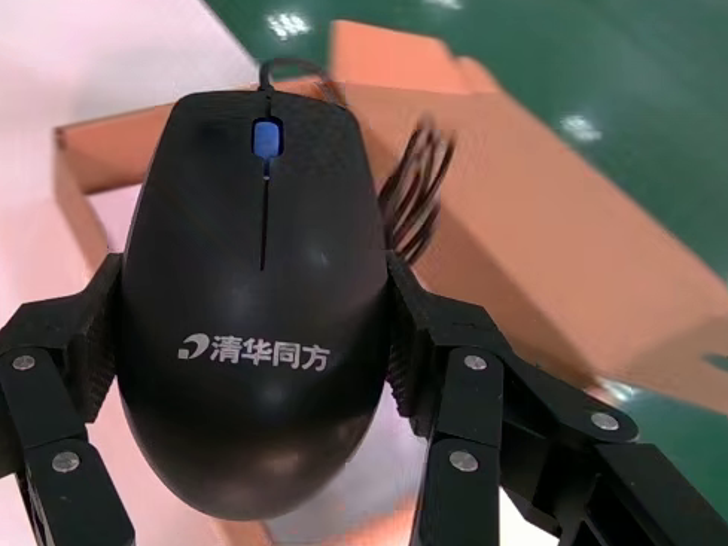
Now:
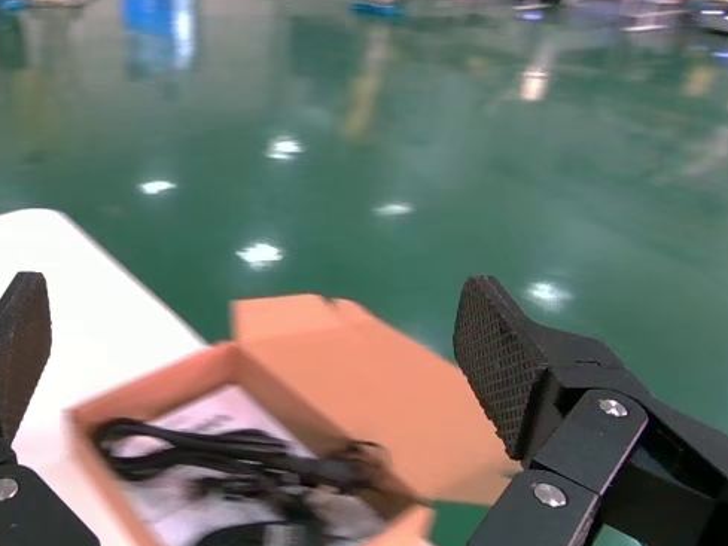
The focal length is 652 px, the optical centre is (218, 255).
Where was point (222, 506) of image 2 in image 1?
hidden
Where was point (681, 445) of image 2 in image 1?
on the gripper
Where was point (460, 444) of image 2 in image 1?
[647, 303]
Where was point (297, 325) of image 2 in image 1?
[412, 78]
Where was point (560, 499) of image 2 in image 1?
on the gripper
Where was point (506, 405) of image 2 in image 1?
on the gripper
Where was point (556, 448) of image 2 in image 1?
on the gripper
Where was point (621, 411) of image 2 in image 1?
on the gripper
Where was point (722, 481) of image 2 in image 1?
on the gripper
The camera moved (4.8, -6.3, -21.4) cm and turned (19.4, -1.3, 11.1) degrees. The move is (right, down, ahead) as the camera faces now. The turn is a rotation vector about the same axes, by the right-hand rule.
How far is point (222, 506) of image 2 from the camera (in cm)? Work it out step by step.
Same point in image 1: hidden, so can't triangulate
Depth by eye ~ 50.2 cm
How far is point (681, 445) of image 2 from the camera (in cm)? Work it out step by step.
Same point in image 1: it moves with the camera, so can't triangulate
Depth by eye ~ 9.3 cm
